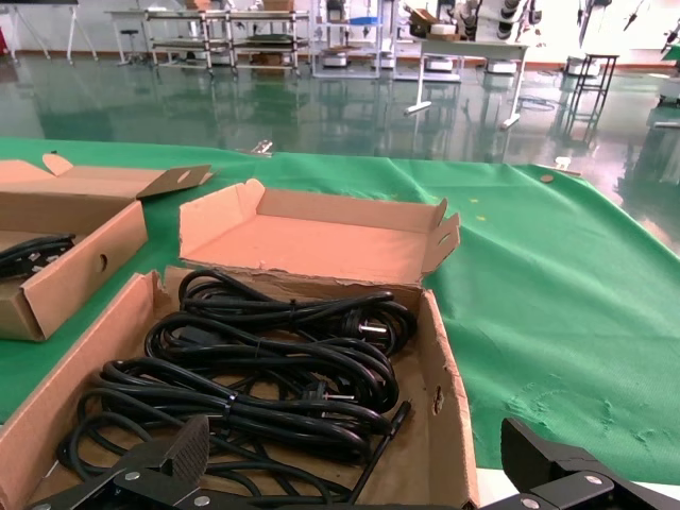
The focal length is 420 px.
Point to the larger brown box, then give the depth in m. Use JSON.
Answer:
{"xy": [446, 426], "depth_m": 0.240}

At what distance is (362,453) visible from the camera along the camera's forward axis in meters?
0.253

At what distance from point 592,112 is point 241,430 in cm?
423.4

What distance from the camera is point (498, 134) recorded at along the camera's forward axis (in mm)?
3173

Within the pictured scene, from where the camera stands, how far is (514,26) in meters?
2.653

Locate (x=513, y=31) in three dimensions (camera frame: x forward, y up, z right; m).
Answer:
(2.677, 1.463, 1.115)

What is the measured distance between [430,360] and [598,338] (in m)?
0.170

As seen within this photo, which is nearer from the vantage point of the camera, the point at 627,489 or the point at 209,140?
the point at 627,489

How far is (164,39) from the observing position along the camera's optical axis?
4793 mm

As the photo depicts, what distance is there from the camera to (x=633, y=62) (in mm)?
4223

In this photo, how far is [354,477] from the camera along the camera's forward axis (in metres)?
0.254

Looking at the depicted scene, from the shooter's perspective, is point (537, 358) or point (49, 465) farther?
point (537, 358)

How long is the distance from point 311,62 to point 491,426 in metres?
5.144

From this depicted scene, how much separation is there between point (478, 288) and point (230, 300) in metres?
0.242

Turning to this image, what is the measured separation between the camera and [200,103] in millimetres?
3856

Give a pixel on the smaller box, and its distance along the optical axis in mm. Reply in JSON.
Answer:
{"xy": [74, 270], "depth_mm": 381}

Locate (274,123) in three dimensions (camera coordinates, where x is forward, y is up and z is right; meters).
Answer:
(3.428, 1.095, -0.556)

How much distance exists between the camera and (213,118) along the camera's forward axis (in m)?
3.526
